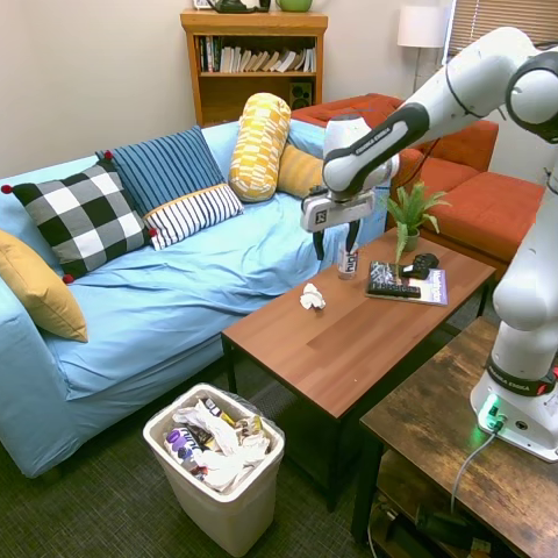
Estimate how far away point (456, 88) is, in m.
0.73
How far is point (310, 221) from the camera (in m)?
1.06
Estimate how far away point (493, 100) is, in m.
0.72
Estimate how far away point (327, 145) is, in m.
1.00
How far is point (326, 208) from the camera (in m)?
1.07
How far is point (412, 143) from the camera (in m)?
0.80
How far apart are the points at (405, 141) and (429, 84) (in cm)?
9.8
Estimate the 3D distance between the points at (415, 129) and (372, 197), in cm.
35.0
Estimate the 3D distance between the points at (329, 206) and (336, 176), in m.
0.18
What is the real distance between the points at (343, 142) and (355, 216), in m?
0.21
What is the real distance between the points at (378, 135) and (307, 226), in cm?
30.4
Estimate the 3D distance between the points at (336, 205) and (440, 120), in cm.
35.9
